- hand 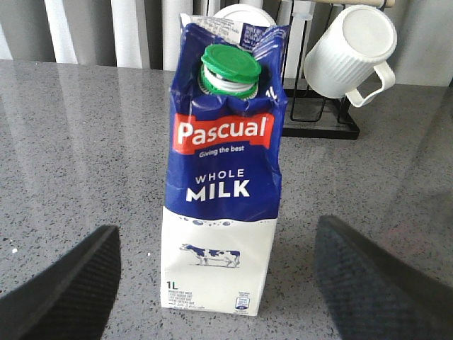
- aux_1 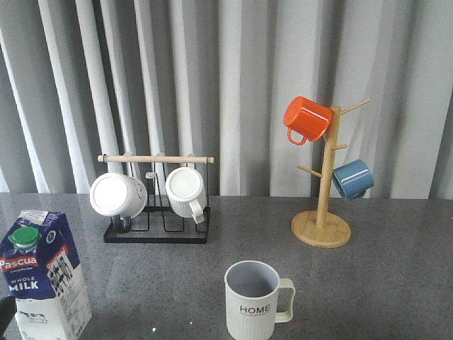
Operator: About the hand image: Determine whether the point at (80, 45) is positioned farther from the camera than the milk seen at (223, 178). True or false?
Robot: True.
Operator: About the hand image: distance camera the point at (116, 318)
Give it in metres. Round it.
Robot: 0.26
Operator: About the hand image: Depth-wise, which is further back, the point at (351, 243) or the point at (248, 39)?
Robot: point at (248, 39)
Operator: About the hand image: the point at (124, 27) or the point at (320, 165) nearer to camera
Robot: point at (320, 165)
